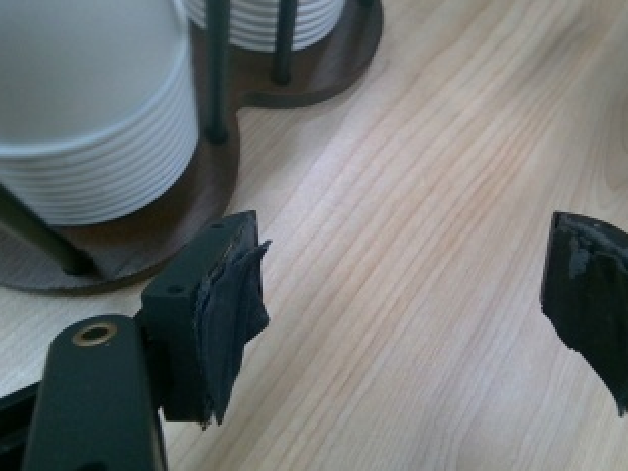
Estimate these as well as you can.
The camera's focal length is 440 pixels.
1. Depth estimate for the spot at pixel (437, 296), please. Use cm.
about 17.6 cm
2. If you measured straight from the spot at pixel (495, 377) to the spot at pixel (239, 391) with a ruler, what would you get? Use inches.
about 3.9 in
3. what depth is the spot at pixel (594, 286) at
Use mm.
about 81 mm
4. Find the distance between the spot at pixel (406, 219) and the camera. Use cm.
about 18.5 cm
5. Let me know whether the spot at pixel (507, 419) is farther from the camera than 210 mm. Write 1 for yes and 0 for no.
0
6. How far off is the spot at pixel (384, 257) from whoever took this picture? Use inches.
about 7.0 in
